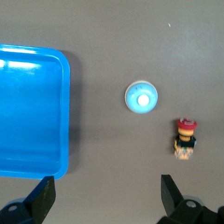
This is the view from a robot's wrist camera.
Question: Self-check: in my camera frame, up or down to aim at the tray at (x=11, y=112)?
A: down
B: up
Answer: B

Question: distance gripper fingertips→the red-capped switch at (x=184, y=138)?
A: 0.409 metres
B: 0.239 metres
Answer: B

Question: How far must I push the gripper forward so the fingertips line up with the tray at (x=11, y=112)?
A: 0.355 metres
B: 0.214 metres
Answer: B

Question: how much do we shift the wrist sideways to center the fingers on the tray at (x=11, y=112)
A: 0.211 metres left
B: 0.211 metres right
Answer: A

